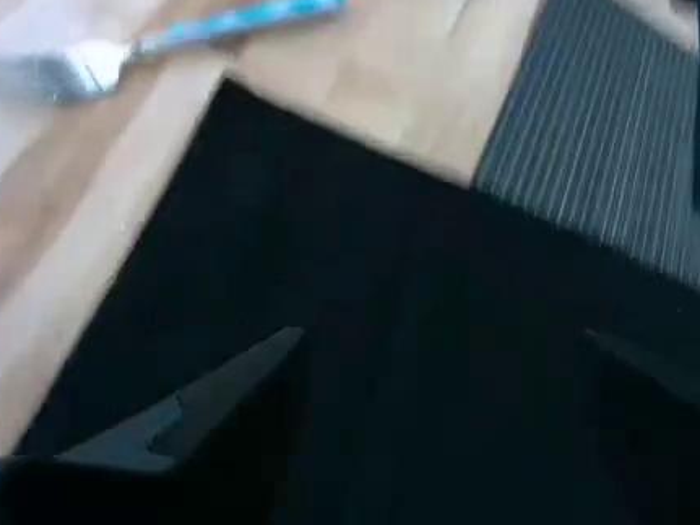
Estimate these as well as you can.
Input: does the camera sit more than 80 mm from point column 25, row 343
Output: Yes
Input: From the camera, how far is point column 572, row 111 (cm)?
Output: Around 32.2 cm
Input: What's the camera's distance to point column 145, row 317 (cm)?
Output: Around 21.2 cm
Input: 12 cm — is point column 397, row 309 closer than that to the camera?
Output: No
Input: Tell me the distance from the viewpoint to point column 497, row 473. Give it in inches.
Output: Around 8.8 in
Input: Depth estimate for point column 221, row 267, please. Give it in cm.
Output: Around 22.7 cm
